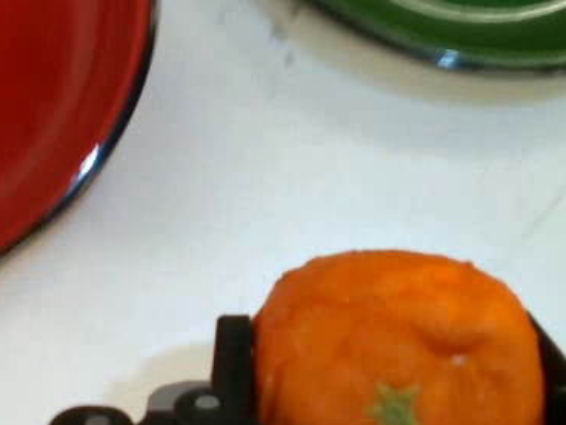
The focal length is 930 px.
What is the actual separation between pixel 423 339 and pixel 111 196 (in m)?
0.22

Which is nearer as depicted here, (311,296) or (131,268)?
(311,296)

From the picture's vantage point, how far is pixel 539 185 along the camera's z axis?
0.37 metres

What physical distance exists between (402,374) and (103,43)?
23.6cm

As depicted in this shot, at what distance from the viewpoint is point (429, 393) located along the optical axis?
0.15m

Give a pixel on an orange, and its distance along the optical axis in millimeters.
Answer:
(397, 376), 149 millimeters

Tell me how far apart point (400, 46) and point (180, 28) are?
88 mm

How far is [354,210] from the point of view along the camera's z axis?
0.36 m

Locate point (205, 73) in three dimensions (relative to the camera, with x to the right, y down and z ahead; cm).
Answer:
(-3.1, -5.5, 36.7)

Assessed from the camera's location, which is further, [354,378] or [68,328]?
[68,328]

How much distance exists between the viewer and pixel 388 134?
0.37 m

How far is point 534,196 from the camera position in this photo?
14.45 inches

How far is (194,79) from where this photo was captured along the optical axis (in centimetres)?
36.6

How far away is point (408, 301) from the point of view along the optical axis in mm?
159

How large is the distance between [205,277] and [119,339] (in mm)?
39

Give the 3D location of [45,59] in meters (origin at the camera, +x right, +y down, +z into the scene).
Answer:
(-0.092, -0.060, 0.354)

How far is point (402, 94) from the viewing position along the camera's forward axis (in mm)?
372

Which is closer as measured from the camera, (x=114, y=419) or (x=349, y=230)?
(x=114, y=419)
